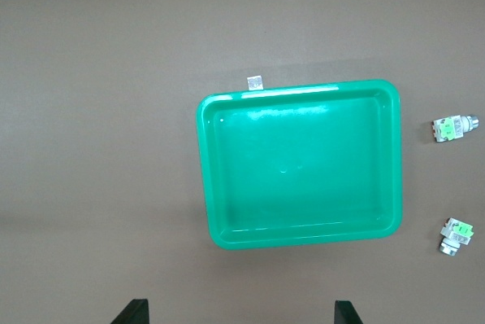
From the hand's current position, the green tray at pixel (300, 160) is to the right.
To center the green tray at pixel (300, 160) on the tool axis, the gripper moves 7.8 cm right and 7.6 cm up.
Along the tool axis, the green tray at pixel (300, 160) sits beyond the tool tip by 40.2 cm.
